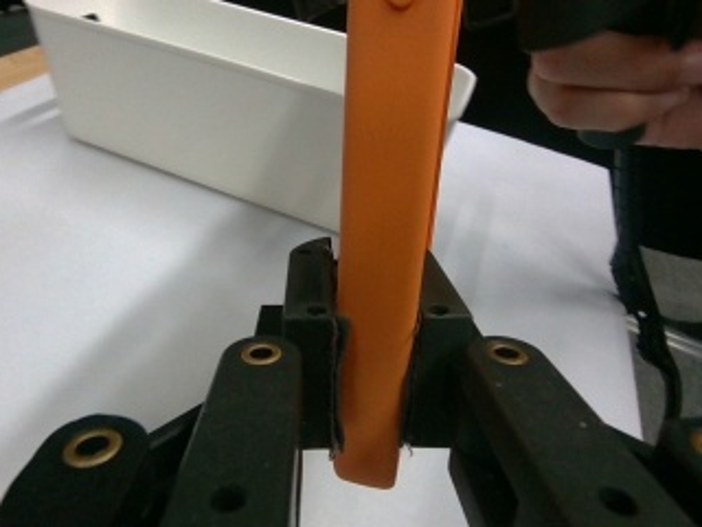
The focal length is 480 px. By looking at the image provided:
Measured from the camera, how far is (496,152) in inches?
17.76

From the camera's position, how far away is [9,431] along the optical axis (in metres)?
0.181

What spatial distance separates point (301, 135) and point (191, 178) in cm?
9.6

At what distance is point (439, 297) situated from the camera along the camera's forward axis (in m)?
0.088

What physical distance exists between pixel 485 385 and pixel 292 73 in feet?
1.083

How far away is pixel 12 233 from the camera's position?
26.0 centimetres

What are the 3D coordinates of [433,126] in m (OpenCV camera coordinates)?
(0.012, -0.020, 0.069)

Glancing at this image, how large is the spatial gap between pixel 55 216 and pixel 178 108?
0.328 ft

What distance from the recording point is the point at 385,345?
83 millimetres

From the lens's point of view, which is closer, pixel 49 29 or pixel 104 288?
pixel 104 288

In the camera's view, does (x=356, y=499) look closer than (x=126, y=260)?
Yes

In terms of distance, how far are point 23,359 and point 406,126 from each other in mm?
218

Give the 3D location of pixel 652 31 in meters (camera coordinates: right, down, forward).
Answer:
(0.109, -0.084, 0.182)

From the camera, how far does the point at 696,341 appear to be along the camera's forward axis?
1177 mm

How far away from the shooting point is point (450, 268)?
0.312 meters

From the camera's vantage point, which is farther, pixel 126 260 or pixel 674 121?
pixel 126 260

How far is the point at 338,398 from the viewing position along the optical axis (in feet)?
0.280
